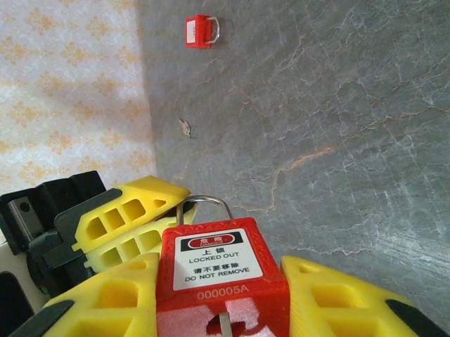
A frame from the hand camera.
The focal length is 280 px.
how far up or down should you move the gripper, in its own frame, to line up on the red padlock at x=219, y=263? up: 0.3 inches
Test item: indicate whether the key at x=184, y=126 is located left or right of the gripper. left
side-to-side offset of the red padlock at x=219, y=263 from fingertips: left: 0.1 inches
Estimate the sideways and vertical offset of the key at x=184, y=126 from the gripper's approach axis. left: 3.1 inches, then down: 3.2 inches
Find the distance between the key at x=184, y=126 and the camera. about 19.6 inches
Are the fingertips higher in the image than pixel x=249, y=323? yes
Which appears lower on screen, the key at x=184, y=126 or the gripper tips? the gripper tips
